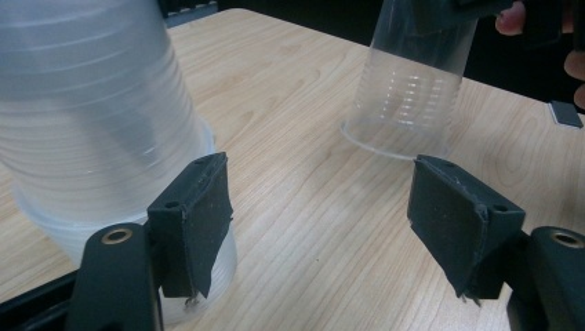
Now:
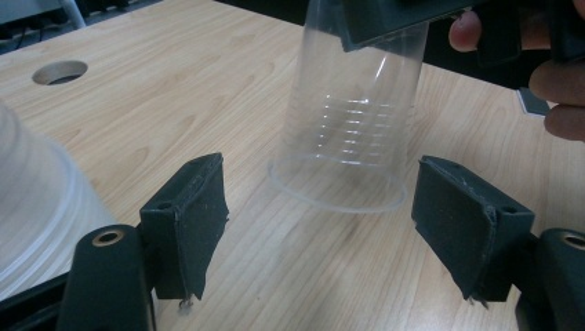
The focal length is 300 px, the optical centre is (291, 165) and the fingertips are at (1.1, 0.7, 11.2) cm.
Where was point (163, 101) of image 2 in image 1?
[225, 98]
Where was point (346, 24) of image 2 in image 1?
[414, 19]
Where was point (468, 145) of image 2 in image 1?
[500, 149]
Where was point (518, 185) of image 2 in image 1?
[547, 186]
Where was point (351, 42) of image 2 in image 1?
[417, 33]
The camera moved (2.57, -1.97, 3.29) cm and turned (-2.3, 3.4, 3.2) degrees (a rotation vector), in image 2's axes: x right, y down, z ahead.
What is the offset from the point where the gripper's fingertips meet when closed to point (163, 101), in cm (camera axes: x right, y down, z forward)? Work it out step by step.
In image 1: (225, 98)
Lens distortion: small
Corrected for the turn = (225, 98) rotated by (2.3, -3.4, -3.2) degrees = (201, 89)
Disparity in x = 201 − 163 = 38 px
Pixels from centre = 201 − 291 = -90 px
Depth = (focal length × move right − pixels from centre × move ahead) / disparity = (300 × 2.57 − (-90) × 3.29) / 38 = (771 − (-296.1)) / 38 = 1067.1 / 38 = 28.1 cm
Right of the camera = (x − centre x) × depth / focal length = (163 − 291) × 28.1 / 300 = -12.0 cm
Down from the camera = (y − centre y) × depth / focal length = (101 − 165) × 28.1 / 300 = -6.0 cm
From the fingertips = (right, down, depth) − fingertips = (-12.0, -6.0, 28.1) − (1.1, 0.7, 11.2) = (-13.1, -6.7, 16.9) cm
Between the fingers? no
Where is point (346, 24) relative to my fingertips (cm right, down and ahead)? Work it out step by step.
In image 1: (414, 19)
Lens distortion: small
Corrected for the turn = (414, 19) rotated by (2.3, -3.4, -3.2) degrees = (387, 1)
Disparity in x = 387 − 346 = 41 px
Pixels from centre = 387 − 291 = 96 px
Depth = (focal length × move right − pixels from centre × move ahead) / disparity = (300 × 2.57 − 96 × 3.29) / 41 = (771 − 315.84) / 41 = 455.16 / 41 = 11.1 cm
Right of the camera = (x − centre x) × depth / focal length = (346 − 291) × 11.1 / 300 = 2.0 cm
Down from the camera = (y − centre y) × depth / focal length = (24 − 165) × 11.1 / 300 = -5.2 cm
From the fingertips = (right, down, depth) − fingertips = (2.0, -5.2, 11.1) − (1.1, 0.7, 11.2) = (0.9, -5.9, -0.1) cm
Between the fingers? no
